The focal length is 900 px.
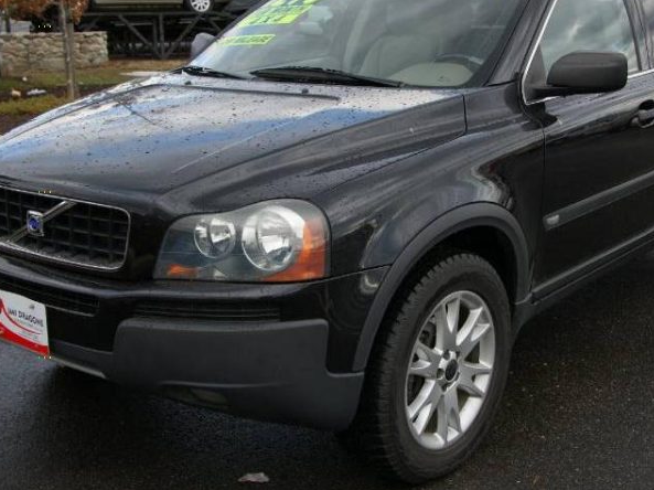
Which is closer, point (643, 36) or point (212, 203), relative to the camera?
point (212, 203)

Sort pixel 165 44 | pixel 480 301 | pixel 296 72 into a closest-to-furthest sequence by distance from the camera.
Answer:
pixel 480 301, pixel 296 72, pixel 165 44

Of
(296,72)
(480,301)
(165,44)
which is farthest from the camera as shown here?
(165,44)

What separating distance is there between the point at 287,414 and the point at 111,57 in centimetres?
1968

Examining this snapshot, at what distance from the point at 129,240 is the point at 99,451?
105 cm

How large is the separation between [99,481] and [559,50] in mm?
2389

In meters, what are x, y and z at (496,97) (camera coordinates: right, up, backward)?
(0.62, 0.54, -3.27)

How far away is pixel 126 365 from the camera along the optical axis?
2617mm

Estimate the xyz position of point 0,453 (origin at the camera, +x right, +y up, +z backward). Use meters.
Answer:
(-1.17, -0.74, -3.29)

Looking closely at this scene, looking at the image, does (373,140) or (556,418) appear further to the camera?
(556,418)

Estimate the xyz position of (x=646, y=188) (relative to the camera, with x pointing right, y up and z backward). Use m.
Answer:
(1.46, 0.26, -4.05)

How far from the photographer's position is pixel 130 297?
2590 millimetres

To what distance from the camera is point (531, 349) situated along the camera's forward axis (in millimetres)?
4246

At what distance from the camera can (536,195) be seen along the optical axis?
10.9 ft

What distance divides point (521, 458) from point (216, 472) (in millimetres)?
1074

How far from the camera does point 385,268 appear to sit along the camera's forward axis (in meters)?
2.64

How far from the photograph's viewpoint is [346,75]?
359 cm

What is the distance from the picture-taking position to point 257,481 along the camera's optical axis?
10.1 ft

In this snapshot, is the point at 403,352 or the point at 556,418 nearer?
the point at 403,352

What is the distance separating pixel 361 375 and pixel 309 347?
0.20 meters

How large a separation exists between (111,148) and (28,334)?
0.64 m

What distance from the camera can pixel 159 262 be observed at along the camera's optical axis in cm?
259

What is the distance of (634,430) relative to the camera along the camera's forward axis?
135 inches
